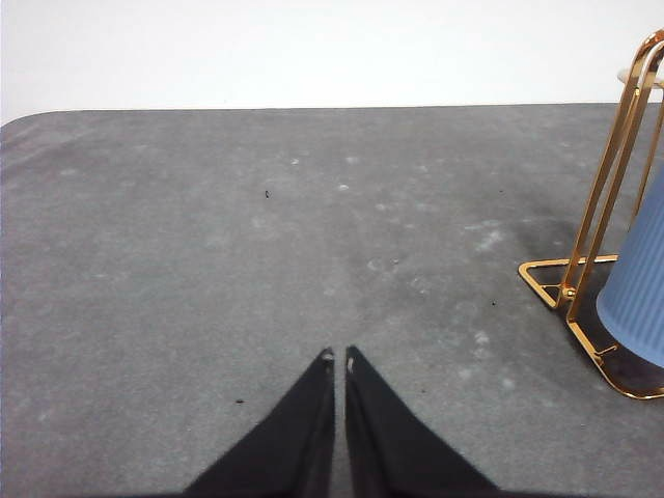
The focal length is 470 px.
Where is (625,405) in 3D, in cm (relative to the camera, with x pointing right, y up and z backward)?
(15.5, -8.5, -25.7)

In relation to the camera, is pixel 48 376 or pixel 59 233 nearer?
pixel 48 376

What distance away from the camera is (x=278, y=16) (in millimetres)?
628

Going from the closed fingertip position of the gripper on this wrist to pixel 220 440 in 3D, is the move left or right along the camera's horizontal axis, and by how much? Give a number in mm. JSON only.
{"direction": "left", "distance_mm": 60}

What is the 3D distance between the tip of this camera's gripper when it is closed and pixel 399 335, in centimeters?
18.1

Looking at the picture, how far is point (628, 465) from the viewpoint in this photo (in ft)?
0.745

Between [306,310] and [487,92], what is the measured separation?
0.539 metres

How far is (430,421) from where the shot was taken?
0.807 ft

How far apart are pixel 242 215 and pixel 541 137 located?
0.403 m

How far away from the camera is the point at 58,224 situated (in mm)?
405

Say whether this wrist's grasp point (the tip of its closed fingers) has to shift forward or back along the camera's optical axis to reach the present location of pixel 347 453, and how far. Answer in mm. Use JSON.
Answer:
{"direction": "forward", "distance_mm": 107}

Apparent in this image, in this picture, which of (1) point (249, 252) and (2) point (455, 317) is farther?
(1) point (249, 252)

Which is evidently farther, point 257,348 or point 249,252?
point 249,252

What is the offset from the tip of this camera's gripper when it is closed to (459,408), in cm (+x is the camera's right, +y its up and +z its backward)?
(6.3, -5.5, -13.0)

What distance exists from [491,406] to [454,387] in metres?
0.021

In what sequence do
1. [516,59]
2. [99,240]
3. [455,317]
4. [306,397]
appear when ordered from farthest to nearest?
1. [516,59]
2. [99,240]
3. [455,317]
4. [306,397]

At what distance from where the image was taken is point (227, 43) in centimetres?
63.9

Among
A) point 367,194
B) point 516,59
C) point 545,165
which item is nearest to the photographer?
point 367,194

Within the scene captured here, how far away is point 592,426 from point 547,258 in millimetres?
157

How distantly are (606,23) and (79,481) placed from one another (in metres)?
0.794

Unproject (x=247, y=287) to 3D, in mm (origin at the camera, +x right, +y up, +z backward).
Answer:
(-66, -27, -337)

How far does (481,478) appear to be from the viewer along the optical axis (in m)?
0.071

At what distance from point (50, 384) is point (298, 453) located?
244mm

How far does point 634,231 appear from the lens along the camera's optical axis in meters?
0.239

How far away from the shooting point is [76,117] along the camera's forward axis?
64.2 centimetres

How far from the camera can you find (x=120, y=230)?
0.398 m

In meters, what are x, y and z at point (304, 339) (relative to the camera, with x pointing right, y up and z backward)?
(-0.022, -0.056, -0.294)
